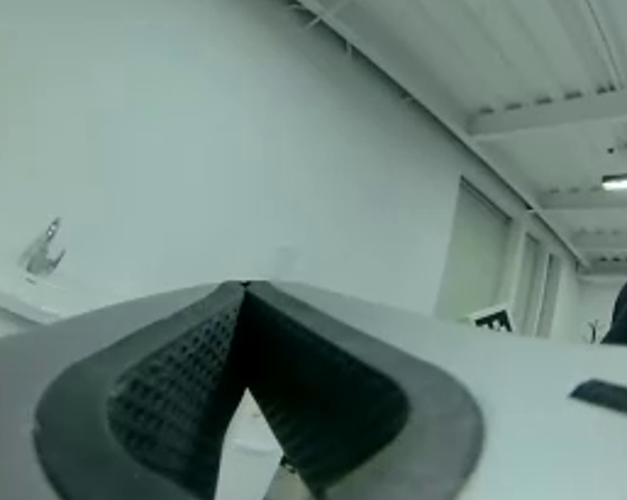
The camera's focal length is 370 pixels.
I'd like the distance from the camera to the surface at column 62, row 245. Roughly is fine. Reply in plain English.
Maybe 1.4 metres.
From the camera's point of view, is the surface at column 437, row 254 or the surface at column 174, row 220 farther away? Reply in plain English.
I'd go with the surface at column 437, row 254.
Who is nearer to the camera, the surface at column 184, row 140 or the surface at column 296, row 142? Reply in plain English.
The surface at column 184, row 140 sits closer.
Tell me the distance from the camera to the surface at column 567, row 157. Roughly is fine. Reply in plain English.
The depth is 3.4 metres.
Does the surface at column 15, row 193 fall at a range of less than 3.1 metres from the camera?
yes
